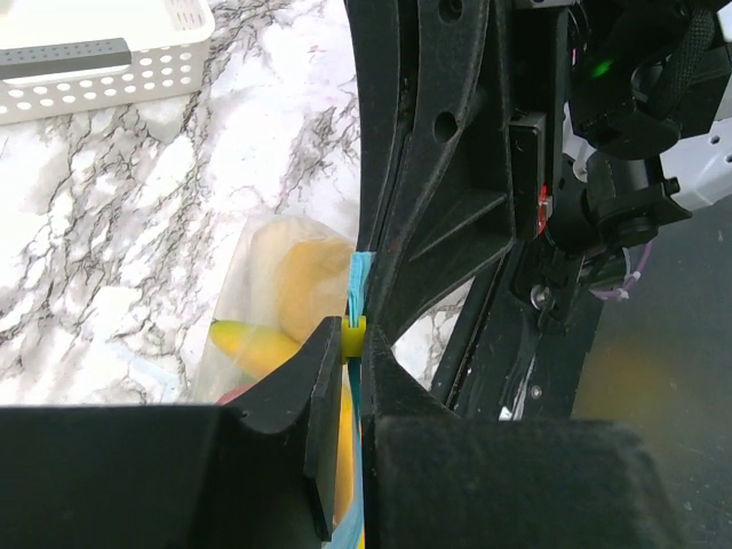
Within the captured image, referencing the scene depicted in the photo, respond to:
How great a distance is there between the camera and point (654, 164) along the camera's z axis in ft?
1.195

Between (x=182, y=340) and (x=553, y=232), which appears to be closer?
(x=182, y=340)

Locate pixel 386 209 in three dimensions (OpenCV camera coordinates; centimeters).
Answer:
(0.6, -2.4, 15.3)

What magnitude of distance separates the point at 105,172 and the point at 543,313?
423mm

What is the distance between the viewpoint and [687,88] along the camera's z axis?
21.9cm

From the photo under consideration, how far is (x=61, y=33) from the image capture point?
0.369 m

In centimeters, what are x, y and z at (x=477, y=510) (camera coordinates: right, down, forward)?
(0.7, 1.5, 2.8)

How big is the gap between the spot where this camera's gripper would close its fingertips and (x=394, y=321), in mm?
18

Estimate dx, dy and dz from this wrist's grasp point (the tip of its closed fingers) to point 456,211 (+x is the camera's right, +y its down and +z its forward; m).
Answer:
(0.039, -0.045, 0.019)

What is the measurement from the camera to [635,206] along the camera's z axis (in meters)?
0.369

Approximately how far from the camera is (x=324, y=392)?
0.286ft

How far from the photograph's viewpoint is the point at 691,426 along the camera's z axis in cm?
50.2

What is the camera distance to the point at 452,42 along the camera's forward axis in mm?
132

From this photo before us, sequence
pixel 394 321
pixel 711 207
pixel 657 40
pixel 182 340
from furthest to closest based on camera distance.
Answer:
1. pixel 711 207
2. pixel 182 340
3. pixel 657 40
4. pixel 394 321

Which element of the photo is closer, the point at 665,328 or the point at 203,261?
the point at 203,261

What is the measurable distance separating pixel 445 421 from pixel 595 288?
529 millimetres

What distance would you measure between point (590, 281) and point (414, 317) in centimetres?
40.3

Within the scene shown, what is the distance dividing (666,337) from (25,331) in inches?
24.74

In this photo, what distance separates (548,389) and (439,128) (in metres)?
0.377

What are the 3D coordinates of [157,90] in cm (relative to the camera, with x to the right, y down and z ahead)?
(-17.7, -15.8, 37.0)

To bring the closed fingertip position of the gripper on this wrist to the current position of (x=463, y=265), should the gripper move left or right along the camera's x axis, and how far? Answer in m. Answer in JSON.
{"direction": "right", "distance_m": 0.044}

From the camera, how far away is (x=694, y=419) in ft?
1.661

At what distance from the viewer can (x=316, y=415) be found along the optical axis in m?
0.076

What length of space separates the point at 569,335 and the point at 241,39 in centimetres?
44.6

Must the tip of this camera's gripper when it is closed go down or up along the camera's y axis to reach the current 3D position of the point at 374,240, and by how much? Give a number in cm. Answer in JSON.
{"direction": "up", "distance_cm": 3.2}

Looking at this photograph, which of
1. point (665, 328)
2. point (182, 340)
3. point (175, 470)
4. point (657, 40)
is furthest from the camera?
point (665, 328)

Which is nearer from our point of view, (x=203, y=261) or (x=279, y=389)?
(x=279, y=389)
